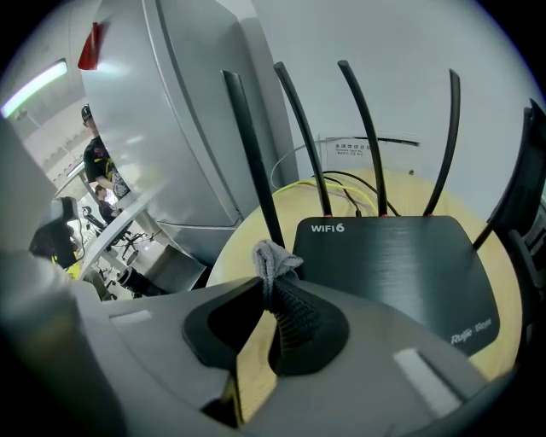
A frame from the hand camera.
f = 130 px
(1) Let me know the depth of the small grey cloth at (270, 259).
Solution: Roughly 10.5 centimetres
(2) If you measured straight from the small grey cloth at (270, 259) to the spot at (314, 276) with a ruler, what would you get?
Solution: Roughly 4.7 centimetres
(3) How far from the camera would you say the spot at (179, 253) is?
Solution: Roughly 56.3 centimetres
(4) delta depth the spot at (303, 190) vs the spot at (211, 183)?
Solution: Roughly 5.8 centimetres
